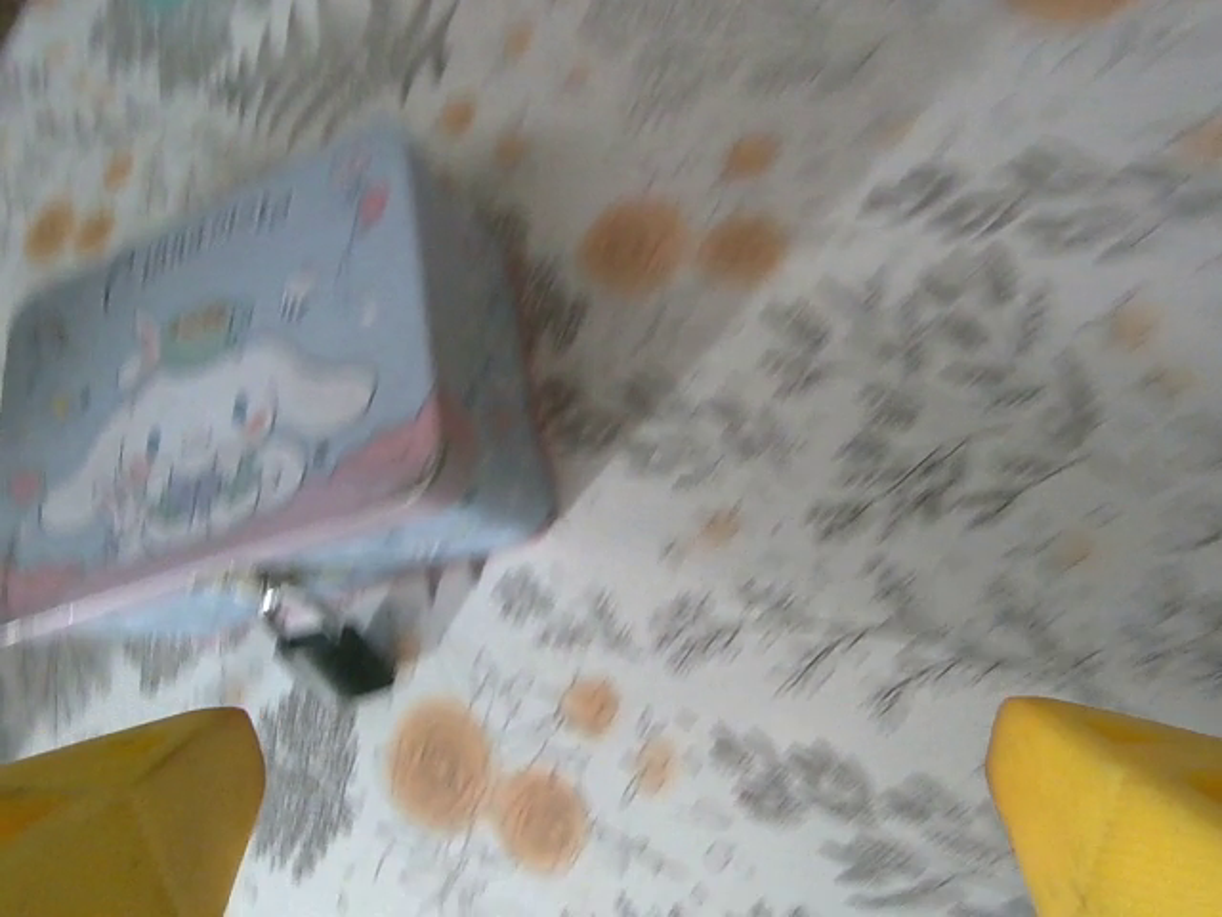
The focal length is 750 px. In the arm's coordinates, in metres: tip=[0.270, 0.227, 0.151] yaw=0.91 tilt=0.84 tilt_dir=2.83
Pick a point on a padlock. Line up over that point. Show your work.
Padlock: at (346, 656)
Where the gripper would land: (793, 724)
Offset right in the image ~ -0.142 m
Offset up in the image ~ 0.024 m
Image right, in the arm's axes = (cos(yaw), sin(yaw)) = (cos(0.91), sin(0.91)) = (0.614, 0.790)
Image up, in the arm's axes = (-sin(yaw), cos(yaw)) = (-0.790, 0.614)
Move = offset right * image right + offset up * image up = -0.142 * (0.614, 0.790) + 0.024 * (-0.790, 0.614) = (-0.106, -0.097) m
New position = tip + move = (0.270, 0.227) + (-0.106, -0.097) = (0.164, 0.130) m
Distance to move = sqrt((-0.106)**2 + (-0.097)**2) = 0.144 m
Lined up already (within 0.02 m)? 0.144 >= 0.02, so no
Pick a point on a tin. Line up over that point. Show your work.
Tin: at (231, 423)
Where the gripper would land: (793, 724)
Offset right in the image ~ -0.145 m
Offset up in the image ~ 0.087 m
Image right, in the arm's axes = (cos(yaw), sin(yaw)) = (cos(0.91), sin(0.91)) = (0.614, 0.790)
Image up, in the arm's axes = (-sin(yaw), cos(yaw)) = (-0.790, 0.614)
Move = offset right * image right + offset up * image up = -0.145 * (0.614, 0.790) + 0.087 * (-0.790, 0.614) = (-0.158, -0.061) m
New position = tip + move = (0.270, 0.227) + (-0.158, -0.061) = (0.112, 0.166) m
Distance to move = sqrt((-0.158)**2 + (-0.061)**2) = 0.169 m
Lined up already (within 0.02 m)? 0.169 >= 0.02, so no
